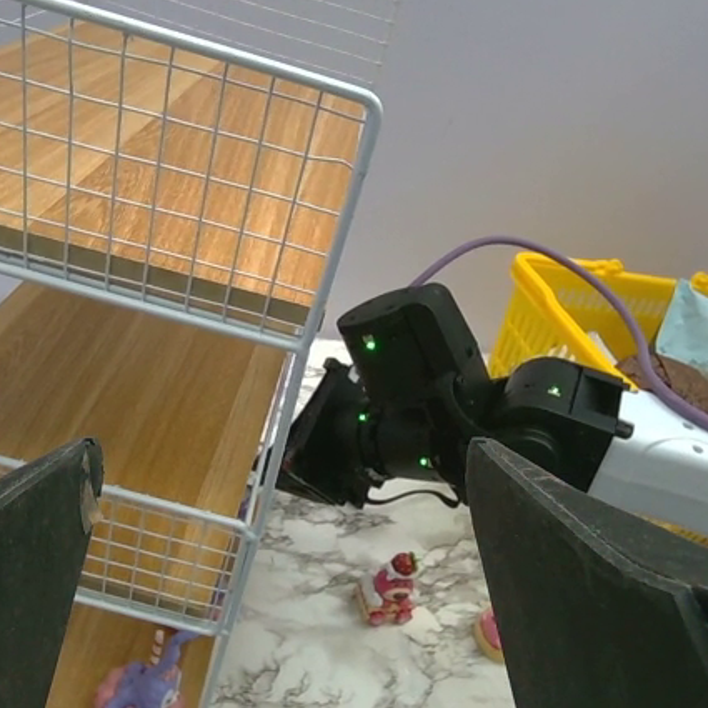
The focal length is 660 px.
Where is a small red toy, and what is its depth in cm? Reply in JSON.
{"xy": [383, 593], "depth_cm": 58.7}
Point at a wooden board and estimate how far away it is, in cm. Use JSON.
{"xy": [189, 252], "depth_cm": 21.1}
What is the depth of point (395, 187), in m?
0.834
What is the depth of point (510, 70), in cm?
76.4
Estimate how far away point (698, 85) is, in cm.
81.6
